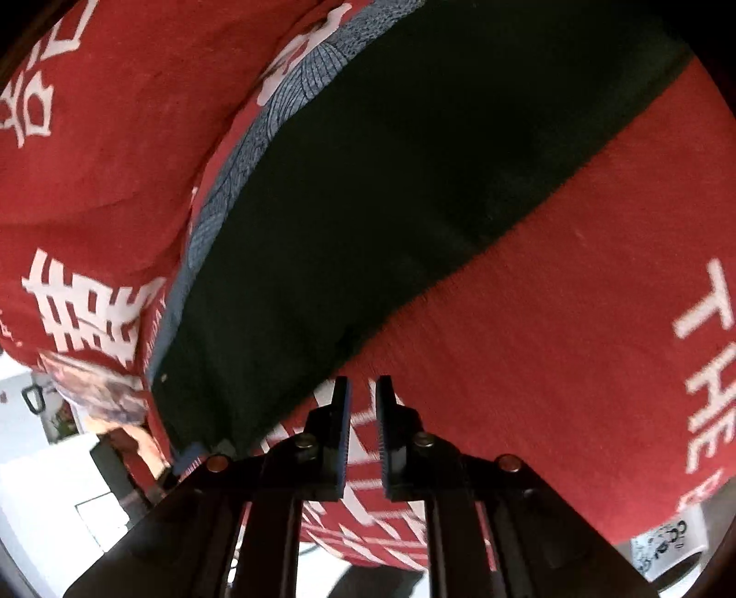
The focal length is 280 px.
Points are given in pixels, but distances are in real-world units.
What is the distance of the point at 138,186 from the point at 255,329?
242mm

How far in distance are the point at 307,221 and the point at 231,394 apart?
18.0 cm

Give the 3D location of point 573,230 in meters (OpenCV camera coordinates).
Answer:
(0.089, -0.035, 0.090)

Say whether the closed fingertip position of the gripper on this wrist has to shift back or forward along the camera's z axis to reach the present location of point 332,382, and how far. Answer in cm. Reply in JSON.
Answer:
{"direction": "forward", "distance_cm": 4.1}

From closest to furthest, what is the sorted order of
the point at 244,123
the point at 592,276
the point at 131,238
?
1. the point at 592,276
2. the point at 244,123
3. the point at 131,238

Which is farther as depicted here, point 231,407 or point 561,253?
point 231,407

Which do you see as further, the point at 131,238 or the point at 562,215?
the point at 131,238

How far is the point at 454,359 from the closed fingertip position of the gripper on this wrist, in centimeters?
4.6

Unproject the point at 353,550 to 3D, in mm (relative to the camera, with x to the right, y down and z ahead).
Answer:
(-8, 242, 214)

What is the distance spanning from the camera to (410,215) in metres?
0.129

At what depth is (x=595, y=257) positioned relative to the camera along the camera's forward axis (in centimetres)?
8.6

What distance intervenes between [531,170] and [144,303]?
0.602m

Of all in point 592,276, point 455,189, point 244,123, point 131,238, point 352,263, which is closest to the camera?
point 592,276

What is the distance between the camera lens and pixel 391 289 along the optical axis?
0.141 meters

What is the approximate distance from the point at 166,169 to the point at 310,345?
27.6 centimetres

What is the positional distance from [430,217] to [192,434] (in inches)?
16.27

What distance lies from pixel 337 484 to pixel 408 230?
111 mm

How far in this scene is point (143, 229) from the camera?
0.295m

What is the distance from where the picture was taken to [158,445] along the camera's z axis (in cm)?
62.0

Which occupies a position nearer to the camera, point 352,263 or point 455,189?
point 455,189

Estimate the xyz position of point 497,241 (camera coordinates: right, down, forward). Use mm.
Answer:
(59, -32, 111)

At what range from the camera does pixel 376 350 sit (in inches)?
5.98

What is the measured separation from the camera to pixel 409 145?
0.121 m

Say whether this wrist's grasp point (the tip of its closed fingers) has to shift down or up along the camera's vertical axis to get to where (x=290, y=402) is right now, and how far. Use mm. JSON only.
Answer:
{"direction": "down", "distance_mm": 27}

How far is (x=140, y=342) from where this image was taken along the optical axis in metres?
0.542

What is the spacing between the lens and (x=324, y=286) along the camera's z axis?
162 millimetres

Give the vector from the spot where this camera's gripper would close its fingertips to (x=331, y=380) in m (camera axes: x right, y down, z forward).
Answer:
(-0.019, 0.004, 0.041)
